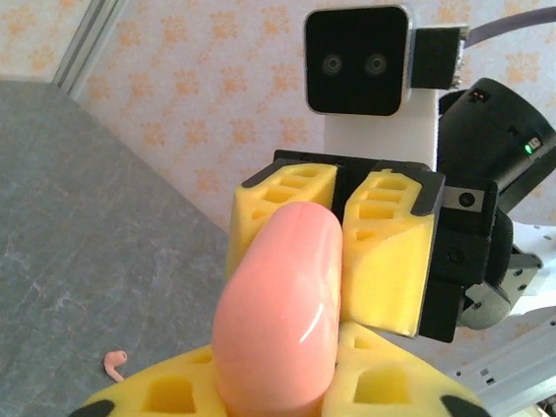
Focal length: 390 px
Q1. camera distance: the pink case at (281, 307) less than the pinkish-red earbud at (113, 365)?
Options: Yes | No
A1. Yes

